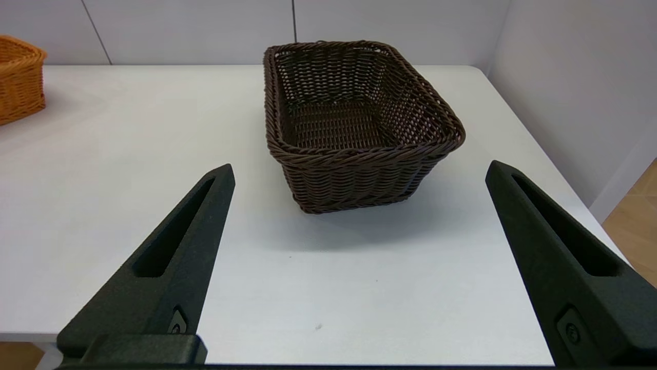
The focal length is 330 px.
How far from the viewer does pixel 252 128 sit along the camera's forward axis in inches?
19.87

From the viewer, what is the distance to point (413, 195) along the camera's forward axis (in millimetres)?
384

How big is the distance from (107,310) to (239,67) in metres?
0.701

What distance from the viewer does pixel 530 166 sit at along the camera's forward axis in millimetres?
422

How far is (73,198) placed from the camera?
1.282 feet

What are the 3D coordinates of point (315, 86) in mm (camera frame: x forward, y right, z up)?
(520, -22, 158)

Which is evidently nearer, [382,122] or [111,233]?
[111,233]

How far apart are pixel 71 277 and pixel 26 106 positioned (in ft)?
1.347

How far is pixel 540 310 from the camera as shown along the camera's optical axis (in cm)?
8.8

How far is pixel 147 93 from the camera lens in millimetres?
611

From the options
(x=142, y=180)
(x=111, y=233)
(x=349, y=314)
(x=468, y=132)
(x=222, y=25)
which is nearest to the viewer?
(x=349, y=314)

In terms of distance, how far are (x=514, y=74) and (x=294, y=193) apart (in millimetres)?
480

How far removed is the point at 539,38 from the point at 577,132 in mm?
175

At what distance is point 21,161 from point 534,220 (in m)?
0.598

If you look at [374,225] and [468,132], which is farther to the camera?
[468,132]

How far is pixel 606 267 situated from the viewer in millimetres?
79

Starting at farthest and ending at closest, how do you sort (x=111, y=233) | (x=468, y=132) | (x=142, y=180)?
(x=468, y=132) → (x=142, y=180) → (x=111, y=233)

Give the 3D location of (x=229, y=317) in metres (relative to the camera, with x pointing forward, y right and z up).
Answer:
(0.273, -0.083, -0.108)

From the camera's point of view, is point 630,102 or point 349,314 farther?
point 630,102

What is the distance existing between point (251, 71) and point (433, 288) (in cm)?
56.1

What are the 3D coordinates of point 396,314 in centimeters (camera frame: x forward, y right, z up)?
(27.3, 5.6, -10.5)

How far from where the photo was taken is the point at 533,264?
0.092 metres

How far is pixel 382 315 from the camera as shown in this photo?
0.272 m
